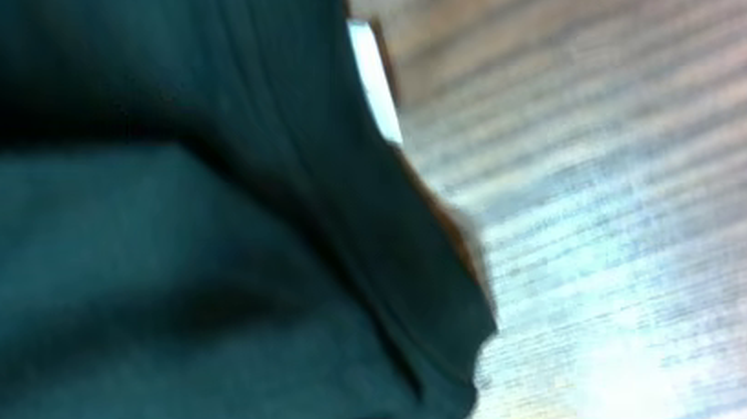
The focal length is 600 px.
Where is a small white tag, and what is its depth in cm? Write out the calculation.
Location: (372, 75)
Endpoints: (357, 19), (392, 141)
Apparent span = √((392 − 357)² + (141 − 19)²) = 127 px
Physical span ≈ 2.7 cm
Distance = focal length × physical span ÷ apparent span = 600 × 2.7 ÷ 127 = 12.8 cm
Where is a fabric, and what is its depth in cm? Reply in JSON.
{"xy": [94, 315], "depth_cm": 17.7}
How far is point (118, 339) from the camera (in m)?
0.181
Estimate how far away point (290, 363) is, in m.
0.175
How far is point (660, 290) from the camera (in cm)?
15.0
